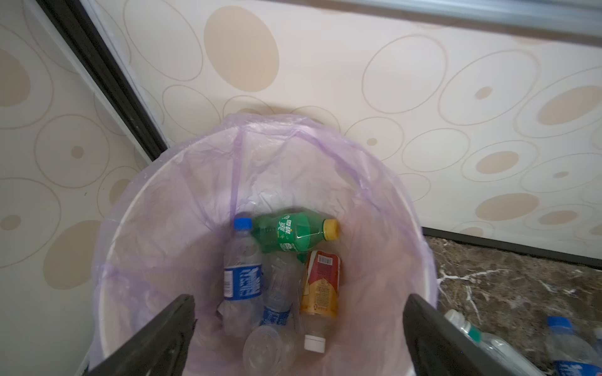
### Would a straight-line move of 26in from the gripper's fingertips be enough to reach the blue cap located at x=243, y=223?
Yes.

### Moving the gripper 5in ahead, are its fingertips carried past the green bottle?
No.

